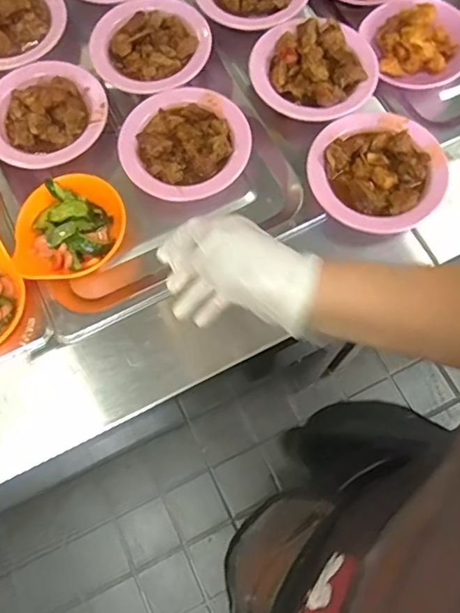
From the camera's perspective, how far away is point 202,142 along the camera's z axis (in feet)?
2.005

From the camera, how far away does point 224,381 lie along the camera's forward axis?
1.298 m

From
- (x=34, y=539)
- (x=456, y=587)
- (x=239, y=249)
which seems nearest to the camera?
(x=456, y=587)

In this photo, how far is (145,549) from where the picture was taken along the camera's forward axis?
1.210 metres

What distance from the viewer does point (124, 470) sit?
1266mm

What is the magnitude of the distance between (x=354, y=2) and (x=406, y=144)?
0.737 feet

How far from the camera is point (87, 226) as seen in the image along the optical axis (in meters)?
0.574

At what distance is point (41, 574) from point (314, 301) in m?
1.110

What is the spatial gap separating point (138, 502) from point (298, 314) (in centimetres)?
98.9

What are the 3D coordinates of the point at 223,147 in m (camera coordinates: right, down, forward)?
(-0.007, -0.173, 0.594)

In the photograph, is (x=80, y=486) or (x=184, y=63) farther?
(x=80, y=486)

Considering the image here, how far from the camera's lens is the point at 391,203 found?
56.9 centimetres

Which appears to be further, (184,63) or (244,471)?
(244,471)

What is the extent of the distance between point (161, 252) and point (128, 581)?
93.4 centimetres

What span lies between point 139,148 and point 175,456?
841 millimetres

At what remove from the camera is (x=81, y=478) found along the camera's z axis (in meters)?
1.257

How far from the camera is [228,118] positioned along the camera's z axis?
0.616 m

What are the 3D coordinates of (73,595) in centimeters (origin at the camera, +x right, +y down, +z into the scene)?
(-32.8, 60.3, 119.4)

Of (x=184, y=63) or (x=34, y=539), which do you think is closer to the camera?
(x=184, y=63)

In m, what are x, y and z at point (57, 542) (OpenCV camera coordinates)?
(-0.373, 0.509, 1.225)

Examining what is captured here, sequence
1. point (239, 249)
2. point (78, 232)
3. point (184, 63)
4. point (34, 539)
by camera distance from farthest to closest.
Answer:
point (34, 539) → point (184, 63) → point (78, 232) → point (239, 249)

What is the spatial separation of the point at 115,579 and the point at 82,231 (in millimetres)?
898

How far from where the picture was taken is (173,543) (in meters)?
1.218
